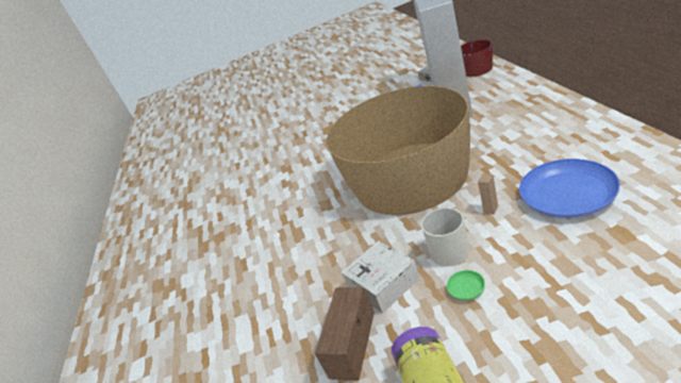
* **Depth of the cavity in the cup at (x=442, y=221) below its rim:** 5 cm
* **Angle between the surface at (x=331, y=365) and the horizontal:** 90 deg
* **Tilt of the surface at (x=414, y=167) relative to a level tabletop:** 85 deg
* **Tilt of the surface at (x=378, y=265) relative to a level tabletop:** 0 deg
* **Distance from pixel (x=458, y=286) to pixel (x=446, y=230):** 10 cm
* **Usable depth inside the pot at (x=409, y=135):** 12 cm
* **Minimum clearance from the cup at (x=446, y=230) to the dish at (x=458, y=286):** 2 cm
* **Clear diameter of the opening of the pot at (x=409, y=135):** 25 cm
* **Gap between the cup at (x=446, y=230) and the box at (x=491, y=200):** 7 cm
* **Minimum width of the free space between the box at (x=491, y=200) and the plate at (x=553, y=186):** 3 cm
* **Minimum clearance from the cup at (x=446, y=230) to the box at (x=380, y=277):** 3 cm
